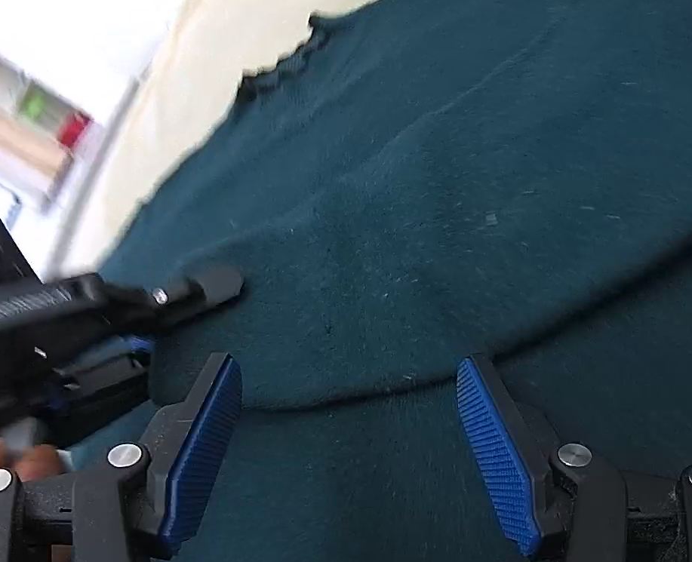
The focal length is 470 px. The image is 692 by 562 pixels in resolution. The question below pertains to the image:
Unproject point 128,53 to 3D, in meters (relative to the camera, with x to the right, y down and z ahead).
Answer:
(-1.090, -1.114, 1.958)

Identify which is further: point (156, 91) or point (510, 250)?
point (156, 91)

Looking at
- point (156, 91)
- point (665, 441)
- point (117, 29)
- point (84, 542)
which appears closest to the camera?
point (84, 542)

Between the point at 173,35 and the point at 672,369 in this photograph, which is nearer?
the point at 672,369

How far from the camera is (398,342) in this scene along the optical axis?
14.7 centimetres

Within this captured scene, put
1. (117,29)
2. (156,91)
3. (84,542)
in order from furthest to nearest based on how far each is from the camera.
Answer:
(117,29), (156,91), (84,542)

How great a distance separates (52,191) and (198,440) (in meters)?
2.823

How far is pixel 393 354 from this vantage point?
14.6cm

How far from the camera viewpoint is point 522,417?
87 millimetres

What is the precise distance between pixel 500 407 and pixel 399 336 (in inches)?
2.32

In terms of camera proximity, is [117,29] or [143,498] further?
[117,29]

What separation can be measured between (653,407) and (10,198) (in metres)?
3.125

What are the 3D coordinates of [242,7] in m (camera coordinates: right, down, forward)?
(-0.153, -0.395, 0.590)

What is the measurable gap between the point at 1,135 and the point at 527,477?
2958mm

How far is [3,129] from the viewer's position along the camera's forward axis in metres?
2.073

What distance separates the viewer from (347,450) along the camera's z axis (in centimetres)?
14.3

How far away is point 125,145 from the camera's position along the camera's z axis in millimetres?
728

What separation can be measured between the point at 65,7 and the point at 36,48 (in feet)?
0.807

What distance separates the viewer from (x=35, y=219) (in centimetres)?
234.3

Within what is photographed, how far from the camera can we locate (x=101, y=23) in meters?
1.842

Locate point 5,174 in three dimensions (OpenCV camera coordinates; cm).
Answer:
(-198.5, -58.2, 215.8)

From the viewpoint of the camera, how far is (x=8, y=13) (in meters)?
1.512

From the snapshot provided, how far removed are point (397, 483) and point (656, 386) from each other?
7.7 cm
